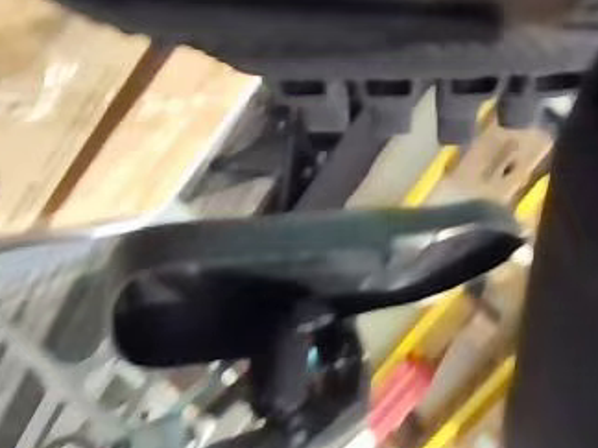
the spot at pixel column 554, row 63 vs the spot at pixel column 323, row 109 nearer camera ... the spot at pixel column 554, row 63
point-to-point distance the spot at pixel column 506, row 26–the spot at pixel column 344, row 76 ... 3.8 cm
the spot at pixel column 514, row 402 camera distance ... 7.0 cm
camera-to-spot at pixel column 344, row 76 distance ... 8.8 cm
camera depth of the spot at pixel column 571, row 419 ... 5.6 cm
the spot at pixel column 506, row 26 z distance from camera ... 5.3 cm
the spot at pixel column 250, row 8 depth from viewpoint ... 5.6 cm
